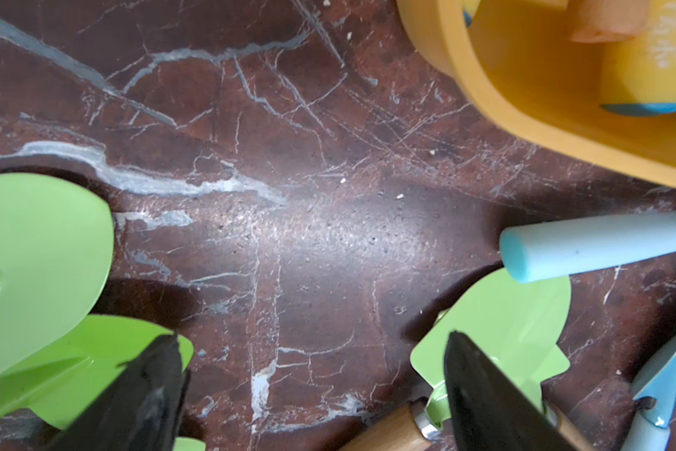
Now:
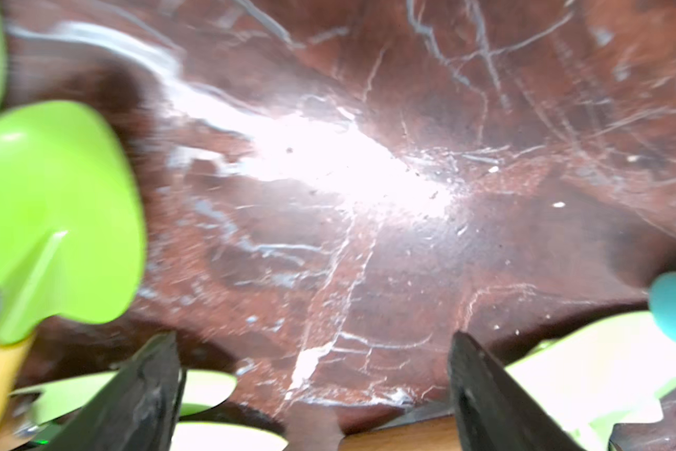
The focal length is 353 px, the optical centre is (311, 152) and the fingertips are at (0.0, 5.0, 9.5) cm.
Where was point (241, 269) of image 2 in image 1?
[182, 305]
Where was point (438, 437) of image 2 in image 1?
[387, 430]
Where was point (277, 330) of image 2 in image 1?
[226, 359]
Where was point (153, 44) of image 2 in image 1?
[85, 145]
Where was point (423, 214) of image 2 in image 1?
[307, 225]
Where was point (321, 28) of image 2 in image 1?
[195, 112]
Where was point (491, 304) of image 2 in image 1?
[388, 290]
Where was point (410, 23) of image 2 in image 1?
[250, 98]
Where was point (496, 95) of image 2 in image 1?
[323, 130]
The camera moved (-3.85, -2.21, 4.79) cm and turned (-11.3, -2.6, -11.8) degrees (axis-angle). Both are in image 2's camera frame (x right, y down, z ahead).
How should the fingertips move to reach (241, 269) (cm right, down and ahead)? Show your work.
Same point in image 1: (182, 305)
Lens distortion: small
Without the rotation = (182, 305) rotated by (11.3, 2.6, 11.8) degrees = (187, 201)
Shift in y = 201 - 269 = -68 px
Pixels from centre = 201 - 152 = 49 px
Depth = (focal length * move down - pixels from centre * move ahead) / shift = (353 * (-2.21) - 49 * 4.79) / (-68) = (-780.13 - 234.71) / (-68) = -1014.84 / (-68) = 14.9 cm
Right of the camera: about -2.9 cm
Down from the camera: about 4.6 cm
Offset = (right, down, depth) - fingertips = (-2.9, 4.6, 14.9) - (0.0, 5.0, 9.5) = (-2.9, -0.4, 5.4) cm
If I closed now, would that point be between the fingertips? no
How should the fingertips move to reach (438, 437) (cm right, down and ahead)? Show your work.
Same point in image 1: (387, 430)
Lens distortion: small
Without the rotation = (387, 430) rotated by (11.3, 2.6, 11.8) degrees = (348, 343)
Shift in y = 343 - 437 = -94 px
Pixels from centre = 343 - 152 = 191 px
Depth = (focal length * move down - pixels from centre * move ahead) / shift = (353 * (-2.21) - 191 * 4.79) / (-94) = (-780.13 - 914.89) / (-94) = -1695.02 / (-94) = 18.0 cm
Right of the camera: about 6.5 cm
Down from the camera: about 13.6 cm
Offset = (right, down, depth) - fingertips = (6.5, 13.6, 18.0) - (0.0, 5.0, 9.5) = (6.5, 8.6, 8.5) cm
If I closed now, would that point be between the fingertips? no
